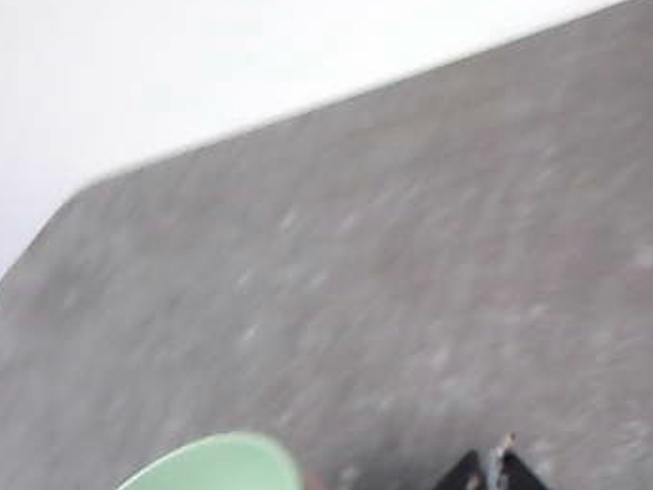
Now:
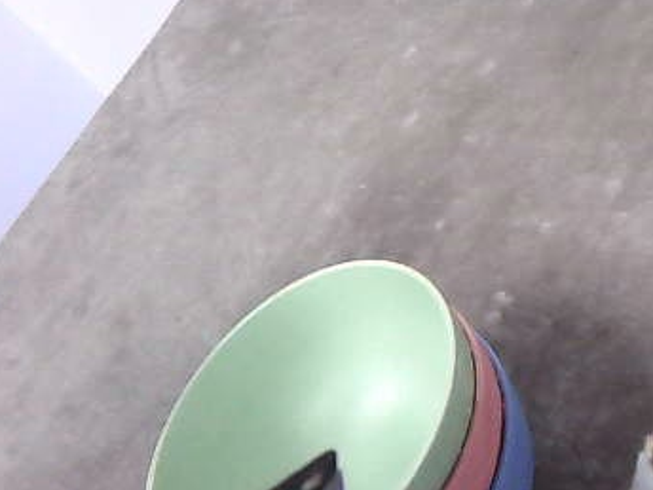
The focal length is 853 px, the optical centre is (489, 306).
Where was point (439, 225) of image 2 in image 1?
[284, 420]
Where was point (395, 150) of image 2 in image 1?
[236, 363]
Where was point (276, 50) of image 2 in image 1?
[112, 294]
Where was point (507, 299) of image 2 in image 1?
[354, 473]
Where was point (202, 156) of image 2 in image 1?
[37, 401]
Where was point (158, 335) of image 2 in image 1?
out of view
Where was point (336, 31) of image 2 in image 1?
[172, 270]
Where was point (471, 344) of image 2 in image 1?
out of view
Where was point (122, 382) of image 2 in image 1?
out of view
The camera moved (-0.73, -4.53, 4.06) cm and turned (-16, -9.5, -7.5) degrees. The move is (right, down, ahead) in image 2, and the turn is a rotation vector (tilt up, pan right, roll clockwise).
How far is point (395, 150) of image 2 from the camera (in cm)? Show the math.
Same point in image 1: (236, 363)
Lens distortion: small
Corrected for the turn = (236, 363) rotated by (16, 9.5, 7.5) degrees = (391, 100)
Disparity in y = 100 - 150 = -50 px
Pixels from centre = 100 - 306 = -206 px
Depth = (focal length * move down - pixels from centre * move ahead) / disparity = (853 * (-4.53) - (-206) * 4.06) / (-50) = (-3864.09 - (-836.36)) / (-50) = -3027.73 / (-50) = 60.6 cm
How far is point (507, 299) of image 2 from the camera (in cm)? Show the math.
Same point in image 1: (354, 473)
Lens distortion: small
Corrected for the turn = (354, 473) rotated by (16, 9.5, 7.5) degrees = (493, 223)
Disparity in y = 223 - 299 = -76 px
Pixels from centre = 223 - 306 = -83 px
Depth = (focal length * move down - pixels from centre * move ahead) / disparity = (853 * (-4.53) - (-83) * 4.06) / (-76) = (-3864.09 - (-336.98)) / (-76) = -3527.11 / (-76) = 46.4 cm
